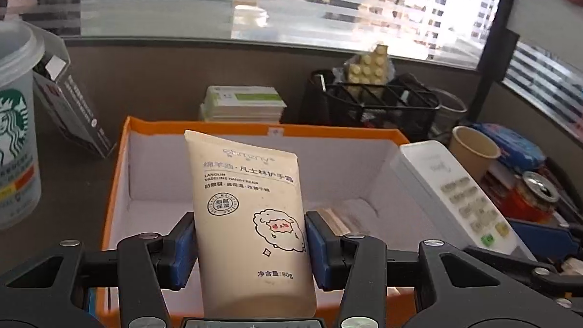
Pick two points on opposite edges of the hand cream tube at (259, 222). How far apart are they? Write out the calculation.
Physical span ≈ 4.2 cm
Edges: (195, 230), (303, 218)
Span in pixels = √((303 - 195)² + (230 - 218)²) = 109 px
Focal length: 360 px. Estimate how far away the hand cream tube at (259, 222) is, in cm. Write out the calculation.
Depth = focal length × physical span / span in pixels = 360 × 4.2 / 109 = 13.9 cm
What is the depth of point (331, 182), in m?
0.410
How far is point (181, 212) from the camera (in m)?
0.372
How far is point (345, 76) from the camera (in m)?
0.515
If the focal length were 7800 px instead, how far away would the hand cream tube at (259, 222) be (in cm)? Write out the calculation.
Depth = focal length × physical span / span in pixels = 7800 × 4.2 / 109 = 300.6 cm
